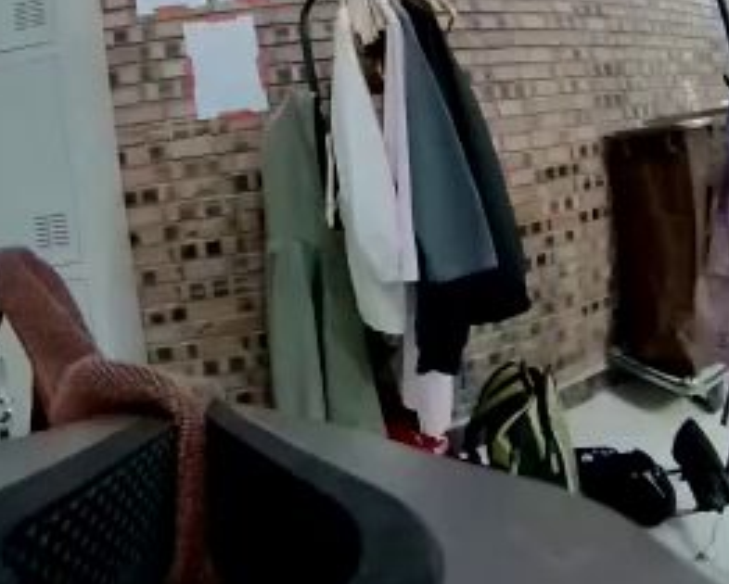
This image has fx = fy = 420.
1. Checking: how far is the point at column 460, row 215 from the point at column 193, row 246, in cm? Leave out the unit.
76.1
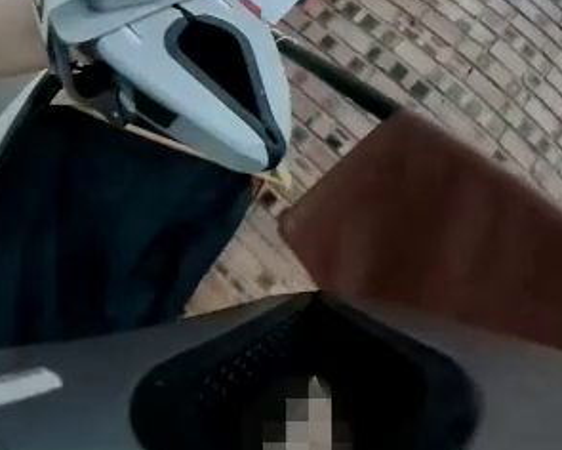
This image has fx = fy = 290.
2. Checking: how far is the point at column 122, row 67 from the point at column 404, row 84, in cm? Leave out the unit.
72.3
